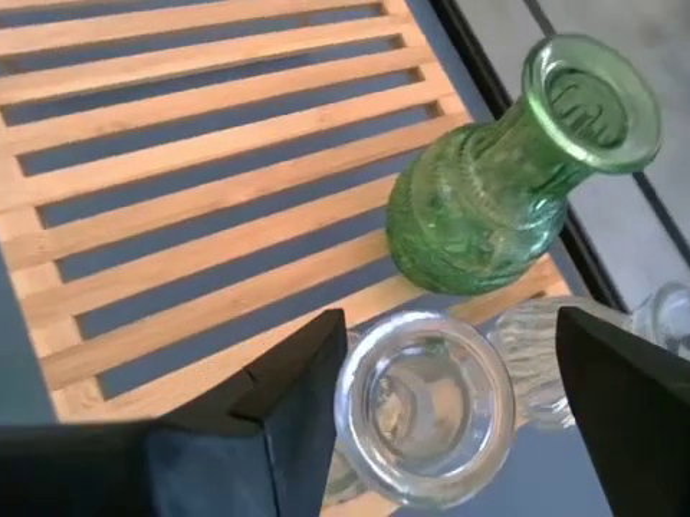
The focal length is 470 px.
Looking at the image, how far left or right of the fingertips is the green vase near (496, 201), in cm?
Right 2.5 cm

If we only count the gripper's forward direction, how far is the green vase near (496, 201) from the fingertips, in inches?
3.0 in

